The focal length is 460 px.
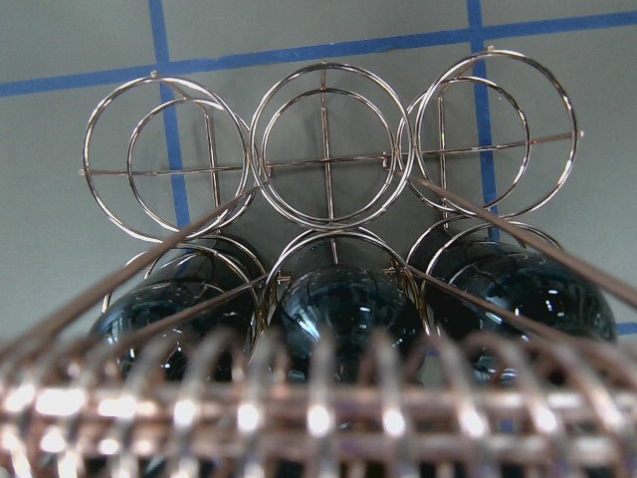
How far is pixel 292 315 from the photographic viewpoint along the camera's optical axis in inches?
8.01

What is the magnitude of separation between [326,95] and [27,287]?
0.913ft

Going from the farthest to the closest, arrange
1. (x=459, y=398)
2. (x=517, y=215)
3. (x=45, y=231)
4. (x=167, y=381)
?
(x=45, y=231)
(x=517, y=215)
(x=167, y=381)
(x=459, y=398)

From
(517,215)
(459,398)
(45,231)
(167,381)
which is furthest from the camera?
(45,231)

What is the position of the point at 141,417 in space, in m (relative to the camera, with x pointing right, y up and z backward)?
(-0.044, -0.044, -0.113)

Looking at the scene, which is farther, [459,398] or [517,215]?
[517,215]

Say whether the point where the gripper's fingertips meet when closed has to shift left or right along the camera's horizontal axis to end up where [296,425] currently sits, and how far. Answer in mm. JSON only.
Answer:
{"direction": "left", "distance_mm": 17}

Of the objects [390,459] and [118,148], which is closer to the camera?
[390,459]

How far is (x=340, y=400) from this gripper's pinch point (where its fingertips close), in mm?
39

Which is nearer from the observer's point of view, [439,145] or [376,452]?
[376,452]

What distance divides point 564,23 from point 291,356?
0.323m

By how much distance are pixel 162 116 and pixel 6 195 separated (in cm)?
13.7

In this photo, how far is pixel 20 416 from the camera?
11.5 centimetres

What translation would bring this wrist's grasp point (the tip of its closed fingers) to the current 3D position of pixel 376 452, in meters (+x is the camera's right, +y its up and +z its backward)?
(0.001, 0.008, 0.053)

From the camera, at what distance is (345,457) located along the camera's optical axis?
10.6 centimetres

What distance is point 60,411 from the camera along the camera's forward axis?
117mm

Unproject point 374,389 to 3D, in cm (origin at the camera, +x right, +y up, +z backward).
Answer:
(1.6, -4.4, -13.6)

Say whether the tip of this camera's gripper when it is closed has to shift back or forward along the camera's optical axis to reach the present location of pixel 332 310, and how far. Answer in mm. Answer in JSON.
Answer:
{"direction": "forward", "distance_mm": 34}

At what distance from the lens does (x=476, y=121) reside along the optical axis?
352 mm

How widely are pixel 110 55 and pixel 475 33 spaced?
10.77 inches

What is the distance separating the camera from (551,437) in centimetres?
10.2

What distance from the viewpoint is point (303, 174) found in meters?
0.354

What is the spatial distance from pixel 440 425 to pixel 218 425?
5.0 centimetres

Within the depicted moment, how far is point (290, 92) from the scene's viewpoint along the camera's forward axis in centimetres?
34.8

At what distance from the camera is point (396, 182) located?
1.161 feet

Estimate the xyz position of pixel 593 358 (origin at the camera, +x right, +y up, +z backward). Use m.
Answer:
(0.097, -0.042, -0.164)

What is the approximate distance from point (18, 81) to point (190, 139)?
0.452 feet
